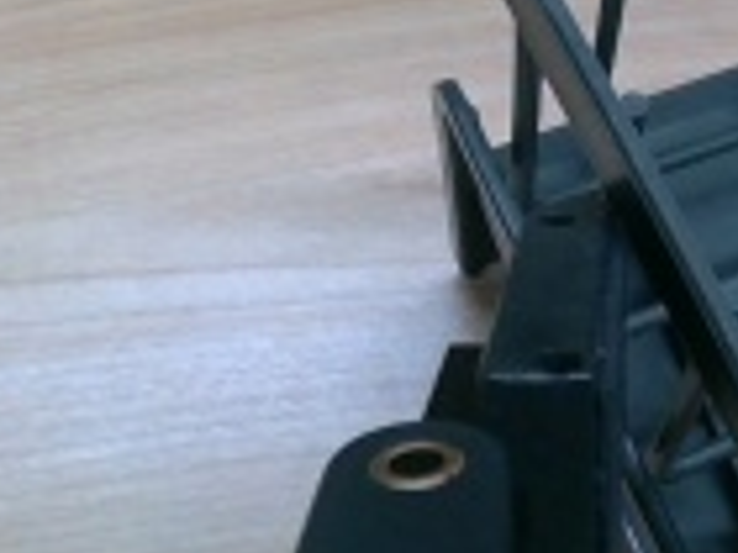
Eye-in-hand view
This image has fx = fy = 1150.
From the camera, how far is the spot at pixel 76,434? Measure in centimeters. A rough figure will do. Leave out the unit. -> 19
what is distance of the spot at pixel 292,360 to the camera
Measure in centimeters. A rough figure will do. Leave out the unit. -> 20
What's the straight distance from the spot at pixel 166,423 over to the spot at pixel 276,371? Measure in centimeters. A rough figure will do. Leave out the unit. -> 2
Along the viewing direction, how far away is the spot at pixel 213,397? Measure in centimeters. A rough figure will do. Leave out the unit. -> 20
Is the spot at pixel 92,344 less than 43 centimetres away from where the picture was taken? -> yes
